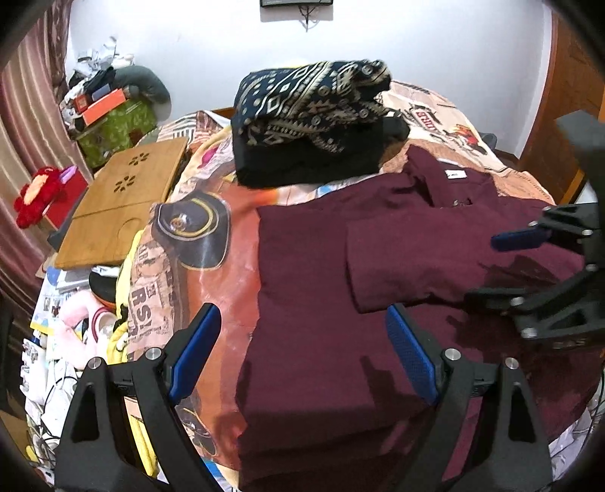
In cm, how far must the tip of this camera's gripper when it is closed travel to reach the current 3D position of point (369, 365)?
7.5

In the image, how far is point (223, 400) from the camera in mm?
178

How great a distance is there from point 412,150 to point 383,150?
0.064 meters

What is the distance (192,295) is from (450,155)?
1.568ft

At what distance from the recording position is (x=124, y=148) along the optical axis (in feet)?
3.174

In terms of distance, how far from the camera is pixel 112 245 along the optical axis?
1.215 ft

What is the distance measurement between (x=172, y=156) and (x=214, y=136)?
15.8 centimetres

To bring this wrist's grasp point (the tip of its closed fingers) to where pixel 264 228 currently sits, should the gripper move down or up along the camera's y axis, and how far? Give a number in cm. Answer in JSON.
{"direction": "up", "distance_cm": 5.2}

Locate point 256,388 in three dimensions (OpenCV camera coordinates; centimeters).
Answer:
(-3.8, 11.5, 15.7)

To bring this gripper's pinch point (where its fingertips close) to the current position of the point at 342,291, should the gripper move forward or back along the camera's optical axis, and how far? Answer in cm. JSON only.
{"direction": "forward", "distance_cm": 7.5}

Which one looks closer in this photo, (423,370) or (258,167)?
(423,370)

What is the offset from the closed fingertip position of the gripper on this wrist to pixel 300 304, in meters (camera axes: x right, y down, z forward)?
(-0.002, 0.019, 0.077)

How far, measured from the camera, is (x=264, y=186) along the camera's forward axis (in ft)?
1.081

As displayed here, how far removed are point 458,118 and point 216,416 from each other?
0.969 metres

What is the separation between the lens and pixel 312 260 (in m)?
0.232

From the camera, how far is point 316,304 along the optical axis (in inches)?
8.00

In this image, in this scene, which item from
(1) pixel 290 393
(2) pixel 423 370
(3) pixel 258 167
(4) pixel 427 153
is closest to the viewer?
(2) pixel 423 370

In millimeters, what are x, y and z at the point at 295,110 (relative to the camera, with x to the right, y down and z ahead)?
(-10, -160, 244)

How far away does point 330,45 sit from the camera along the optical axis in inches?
39.04

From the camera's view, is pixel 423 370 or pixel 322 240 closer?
pixel 423 370

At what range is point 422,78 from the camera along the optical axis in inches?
43.14

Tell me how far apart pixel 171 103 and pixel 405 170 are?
1.643 metres

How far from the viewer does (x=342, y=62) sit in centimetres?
21.0

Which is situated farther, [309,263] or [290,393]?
[309,263]

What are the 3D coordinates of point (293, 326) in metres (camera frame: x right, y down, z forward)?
(-0.008, 0.071, 0.194)

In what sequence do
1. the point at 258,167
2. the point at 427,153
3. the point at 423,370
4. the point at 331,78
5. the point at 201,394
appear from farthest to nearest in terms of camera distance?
the point at 258,167, the point at 427,153, the point at 331,78, the point at 201,394, the point at 423,370

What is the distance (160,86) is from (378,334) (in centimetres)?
167.9
